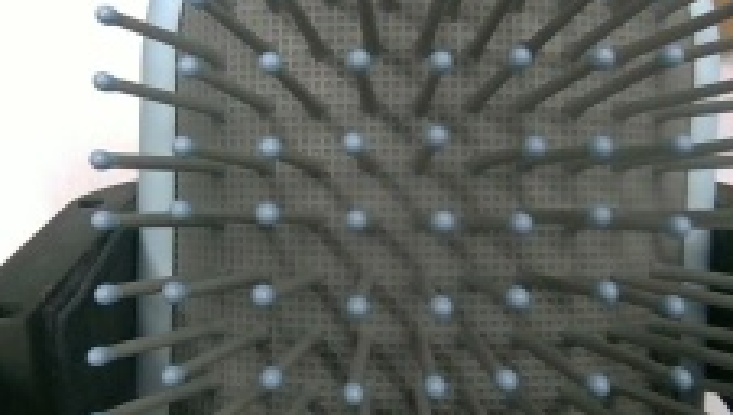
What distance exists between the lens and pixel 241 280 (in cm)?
8.1

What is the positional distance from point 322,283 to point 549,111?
35 mm

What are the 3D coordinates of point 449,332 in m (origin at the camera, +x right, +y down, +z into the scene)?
(0.010, 0.015, 0.086)

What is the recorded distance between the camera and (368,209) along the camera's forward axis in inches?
3.41

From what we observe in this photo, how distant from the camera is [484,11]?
0.086 metres

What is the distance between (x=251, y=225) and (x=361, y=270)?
1.5cm

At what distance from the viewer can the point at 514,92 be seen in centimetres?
8.7

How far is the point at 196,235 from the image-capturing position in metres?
0.086

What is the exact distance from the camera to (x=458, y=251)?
0.087 metres

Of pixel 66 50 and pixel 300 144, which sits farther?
pixel 66 50

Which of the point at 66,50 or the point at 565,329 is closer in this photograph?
the point at 565,329

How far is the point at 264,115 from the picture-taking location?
0.087m

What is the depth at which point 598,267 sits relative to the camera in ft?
0.286

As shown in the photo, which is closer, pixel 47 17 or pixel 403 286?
pixel 403 286

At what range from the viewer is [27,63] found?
0.605 ft

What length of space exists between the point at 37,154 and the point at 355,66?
4.92 inches

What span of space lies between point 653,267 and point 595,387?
21 millimetres

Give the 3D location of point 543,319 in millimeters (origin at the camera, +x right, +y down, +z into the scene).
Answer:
(22, 14, 87)

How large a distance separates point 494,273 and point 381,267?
0.046ft

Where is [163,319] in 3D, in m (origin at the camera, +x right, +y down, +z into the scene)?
(-0.024, 0.014, 0.085)
